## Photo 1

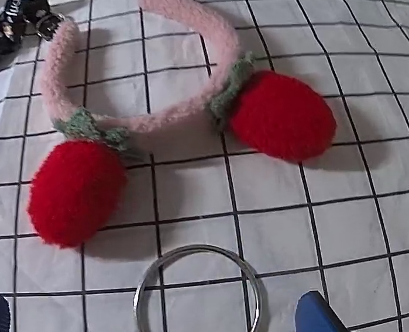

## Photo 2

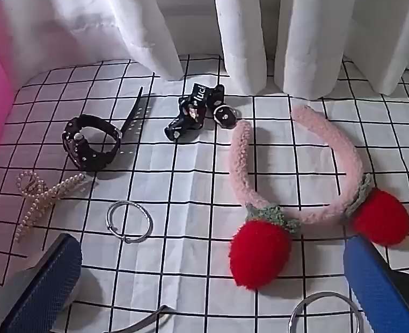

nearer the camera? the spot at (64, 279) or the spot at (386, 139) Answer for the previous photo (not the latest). the spot at (64, 279)
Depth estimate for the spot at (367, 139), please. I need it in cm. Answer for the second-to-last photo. 23.5 centimeters
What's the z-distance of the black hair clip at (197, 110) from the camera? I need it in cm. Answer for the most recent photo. 39.6 centimeters
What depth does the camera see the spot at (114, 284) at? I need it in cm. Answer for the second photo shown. 31.4 centimeters
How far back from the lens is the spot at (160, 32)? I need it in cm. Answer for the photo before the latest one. 28.4 centimeters
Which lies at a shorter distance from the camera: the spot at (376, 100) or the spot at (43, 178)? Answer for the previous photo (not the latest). the spot at (43, 178)
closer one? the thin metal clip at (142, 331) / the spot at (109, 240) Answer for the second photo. the thin metal clip at (142, 331)
